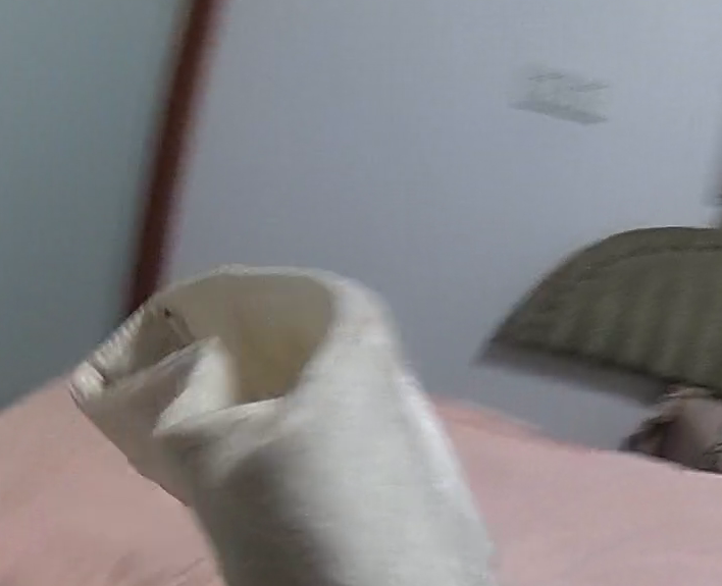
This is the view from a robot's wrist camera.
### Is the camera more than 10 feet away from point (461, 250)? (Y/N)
N

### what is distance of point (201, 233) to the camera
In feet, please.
5.7 feet

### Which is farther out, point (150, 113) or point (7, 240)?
Point (150, 113)

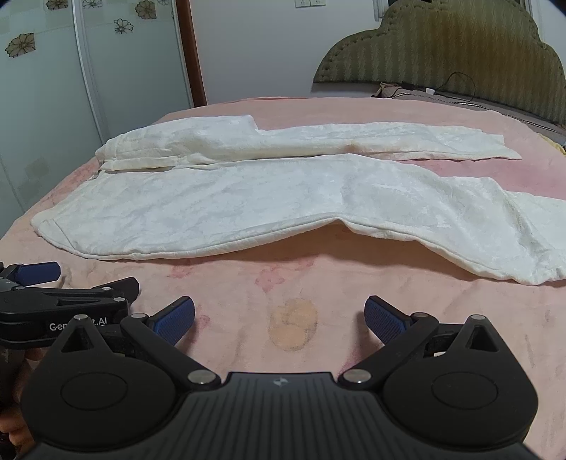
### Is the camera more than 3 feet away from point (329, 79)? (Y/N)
Y

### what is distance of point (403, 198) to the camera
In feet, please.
0.8 feet

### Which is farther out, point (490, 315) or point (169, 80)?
Point (169, 80)

